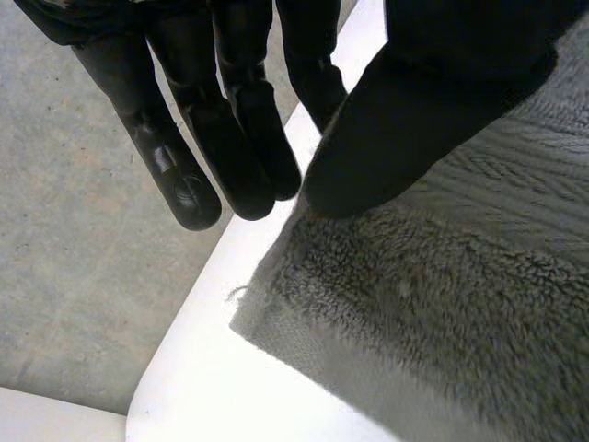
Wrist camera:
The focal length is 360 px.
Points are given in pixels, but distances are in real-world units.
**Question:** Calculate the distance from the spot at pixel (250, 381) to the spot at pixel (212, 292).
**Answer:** Around 0.180 m.

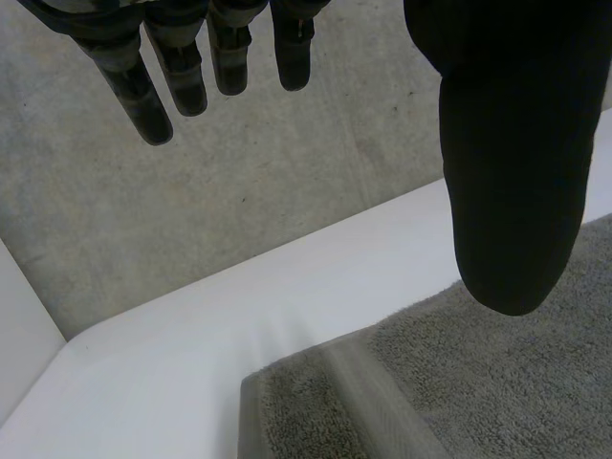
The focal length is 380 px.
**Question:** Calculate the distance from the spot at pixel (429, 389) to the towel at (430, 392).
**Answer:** Around 0.002 m.

